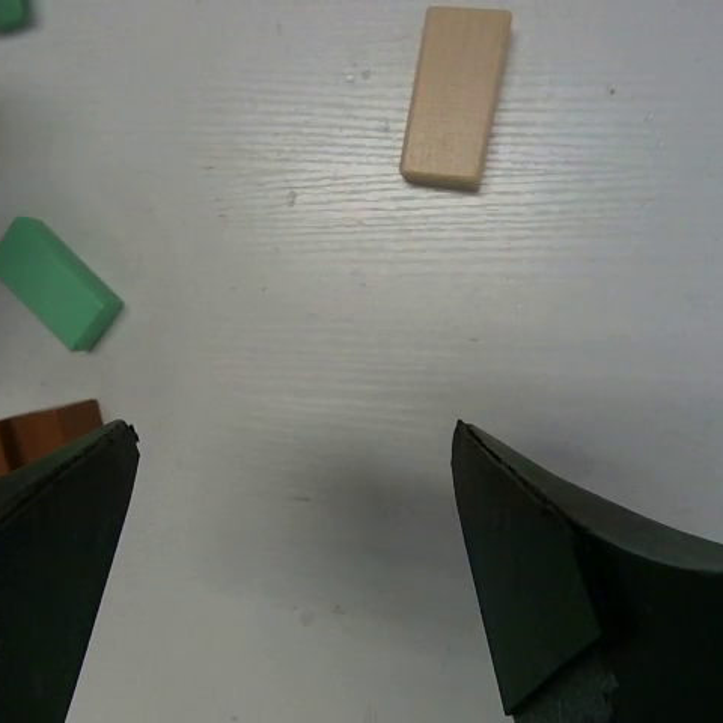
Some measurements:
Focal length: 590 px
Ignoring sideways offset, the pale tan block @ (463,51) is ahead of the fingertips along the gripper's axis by 13.7 centimeters.
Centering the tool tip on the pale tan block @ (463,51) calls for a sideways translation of 5.7 centimeters to the right.
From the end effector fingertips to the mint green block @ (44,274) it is 17.2 centimeters.
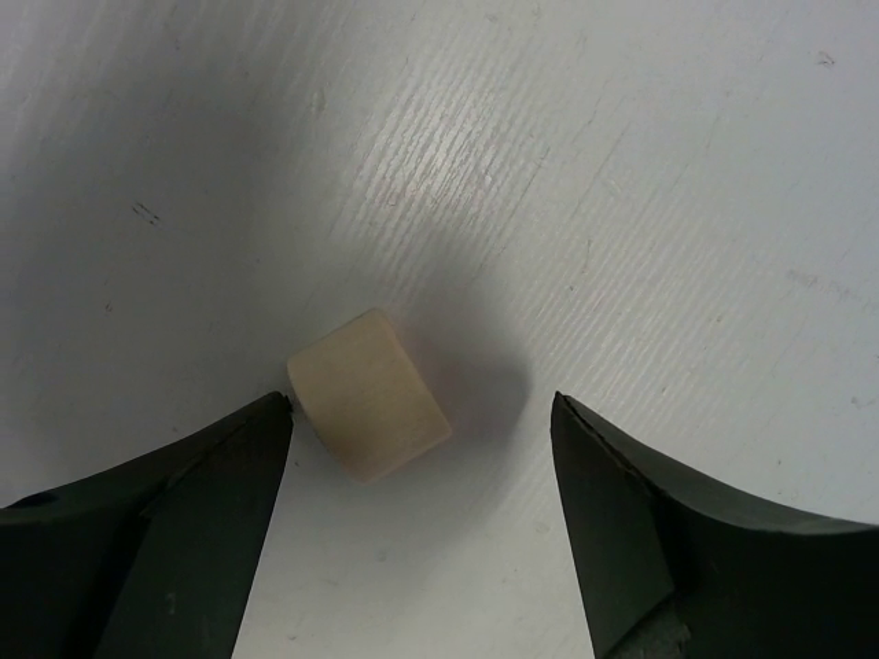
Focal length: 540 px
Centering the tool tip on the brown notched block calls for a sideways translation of 1.1 centimeters to the left.
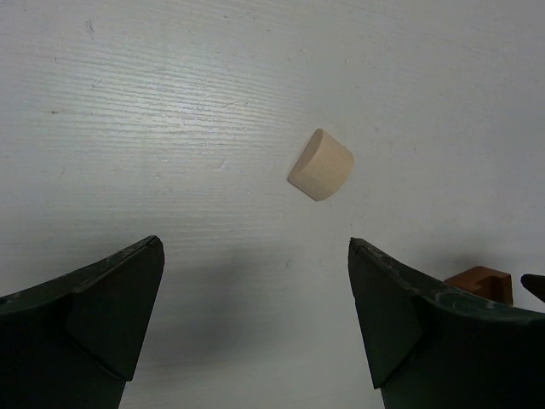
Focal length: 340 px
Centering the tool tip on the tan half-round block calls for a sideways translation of 4.2 centimeters to the right.
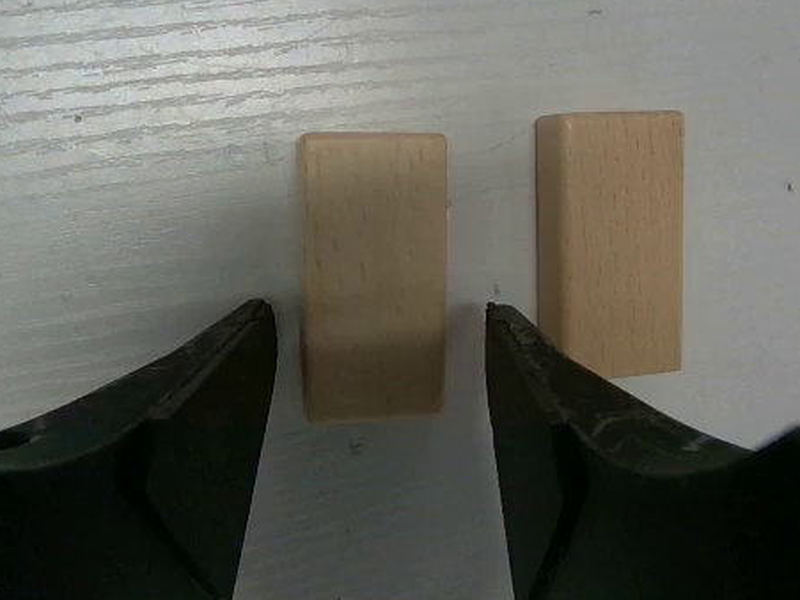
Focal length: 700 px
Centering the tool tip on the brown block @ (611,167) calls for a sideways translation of 5.0 centimeters to the right.
